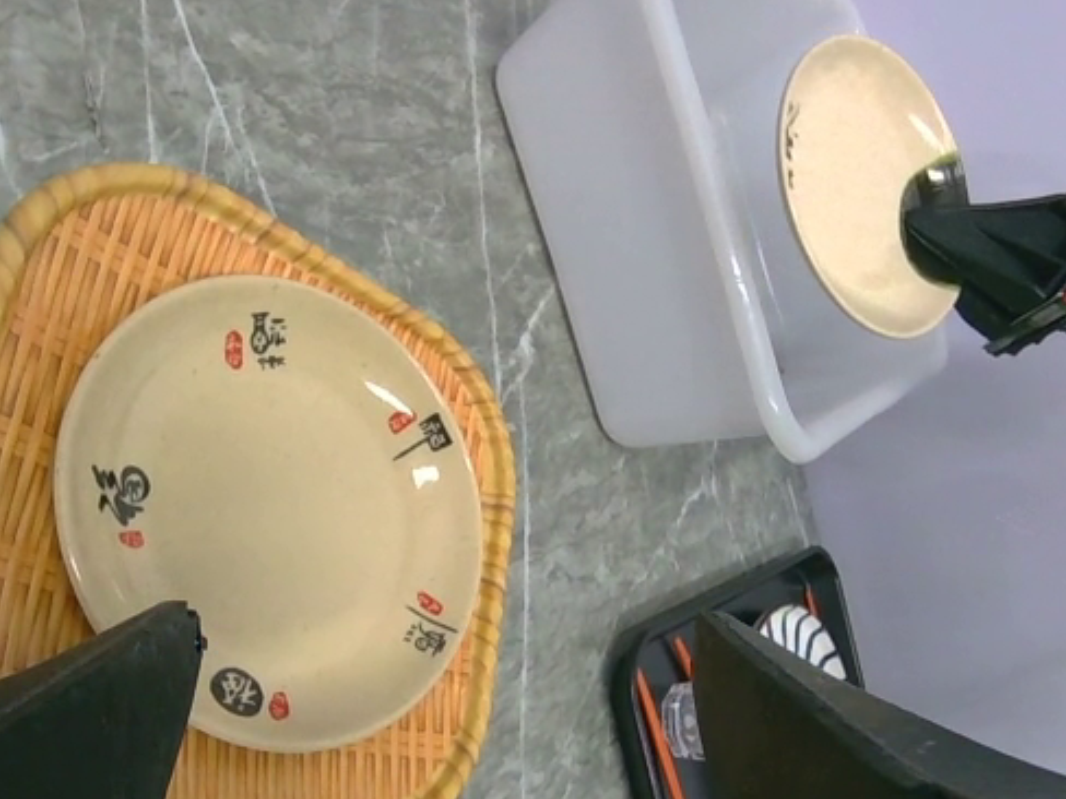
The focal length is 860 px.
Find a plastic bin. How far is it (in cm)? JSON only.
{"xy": [643, 99], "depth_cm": 43.2}
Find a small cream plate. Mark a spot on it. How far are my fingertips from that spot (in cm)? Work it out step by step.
Where the fingertips would meet: pixel (443, 627), depth ≈ 14.9 cm
Small cream plate: pixel (265, 466), depth ≈ 27.7 cm
Ahead = object depth - fingertip depth = 27.7 - 14.9 = 12.8 cm
Right of the fingertips ≈ -6.3 cm
Down from the fingertips ≈ -3.7 cm
Total distance = √(ahead² + right² + down²) = √(12.8² + (-6.3)² + (-3.7)²) = 14.7 cm
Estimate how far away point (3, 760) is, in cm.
8.8
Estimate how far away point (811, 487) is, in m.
0.774
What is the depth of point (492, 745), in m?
0.419
